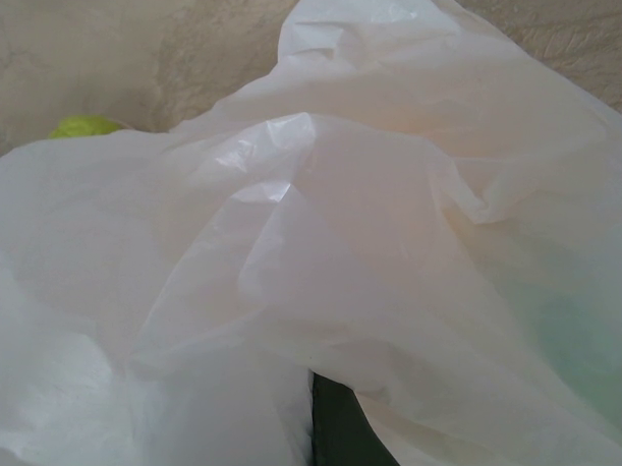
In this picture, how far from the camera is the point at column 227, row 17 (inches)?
12.3 in
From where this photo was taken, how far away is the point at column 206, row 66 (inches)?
12.5 in
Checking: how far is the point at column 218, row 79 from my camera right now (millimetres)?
310 mm
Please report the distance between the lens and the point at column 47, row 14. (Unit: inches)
17.8 in
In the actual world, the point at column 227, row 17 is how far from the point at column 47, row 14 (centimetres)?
28.5 cm
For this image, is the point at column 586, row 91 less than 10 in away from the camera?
yes
